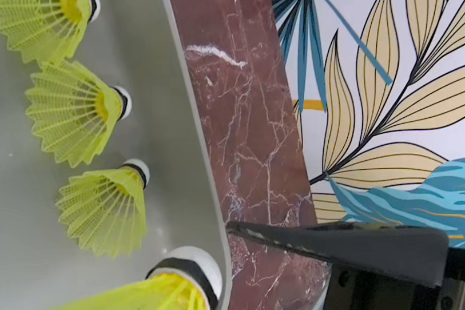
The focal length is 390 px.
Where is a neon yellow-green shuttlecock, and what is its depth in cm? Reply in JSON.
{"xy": [75, 110], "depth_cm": 28.4}
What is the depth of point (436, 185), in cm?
59.9
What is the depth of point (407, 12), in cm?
55.6
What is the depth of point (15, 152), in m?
0.256
